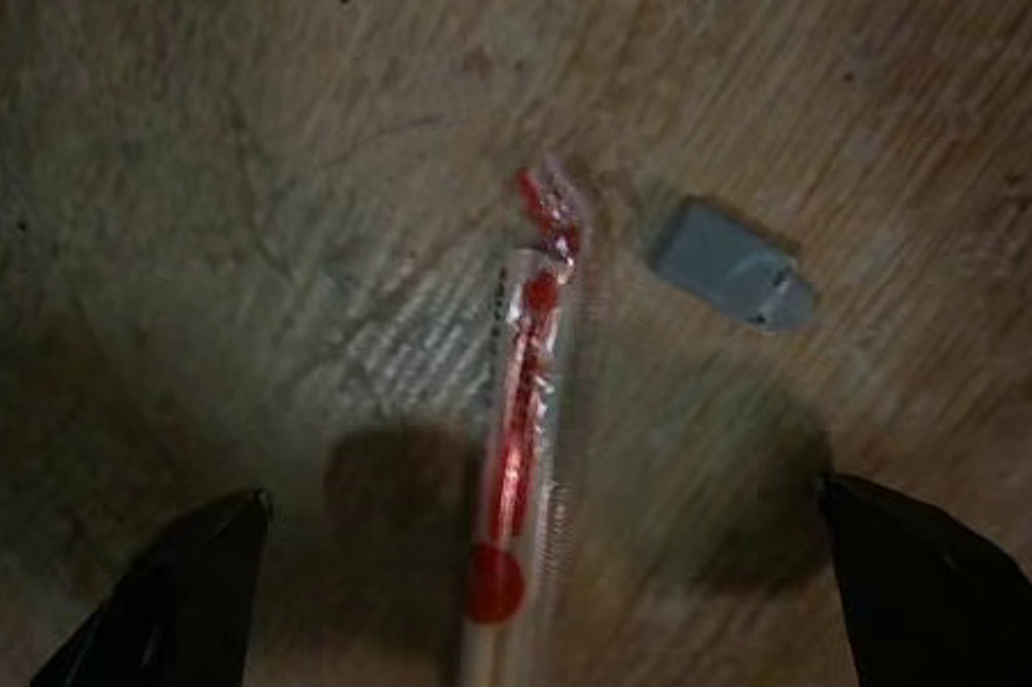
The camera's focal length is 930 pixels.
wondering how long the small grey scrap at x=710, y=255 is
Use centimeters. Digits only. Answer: 1.9
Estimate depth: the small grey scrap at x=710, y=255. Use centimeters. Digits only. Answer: 10.5
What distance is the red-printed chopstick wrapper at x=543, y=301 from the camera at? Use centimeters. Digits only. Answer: 10.7
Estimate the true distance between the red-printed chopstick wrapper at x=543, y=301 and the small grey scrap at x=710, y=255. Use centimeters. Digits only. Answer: 2.0
